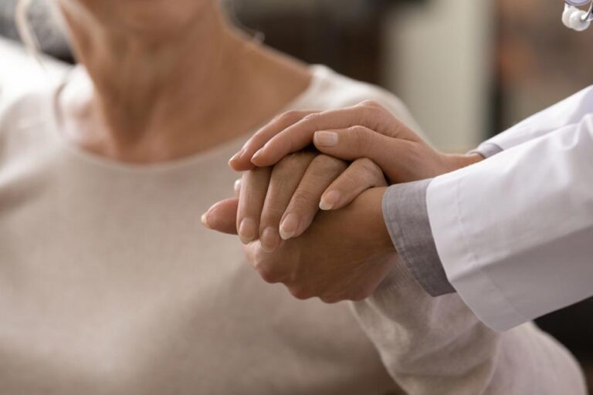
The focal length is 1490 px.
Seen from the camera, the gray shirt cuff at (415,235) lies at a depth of 42.1 in.
